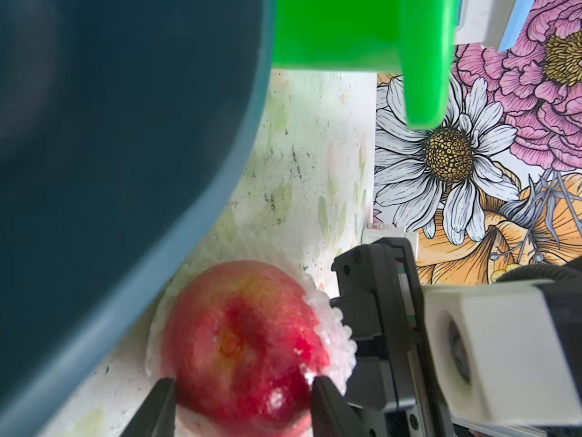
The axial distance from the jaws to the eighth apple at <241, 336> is 12 millimeters.
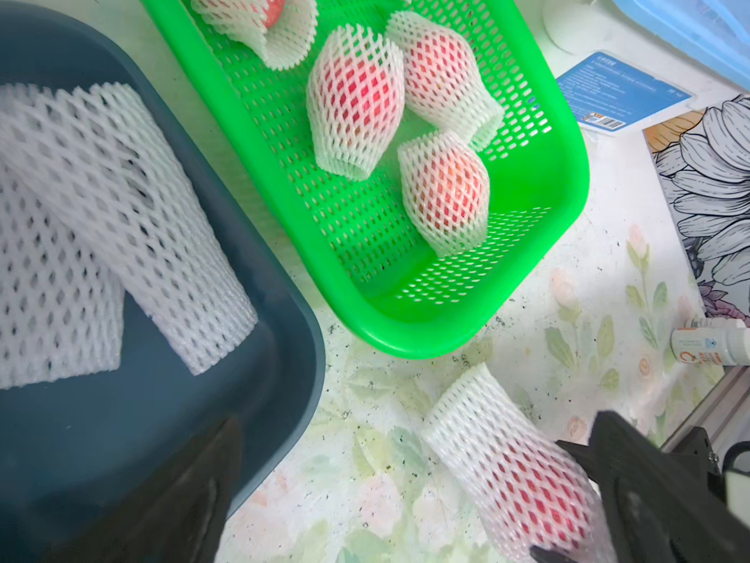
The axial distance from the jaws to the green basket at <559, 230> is 187 millimeters.
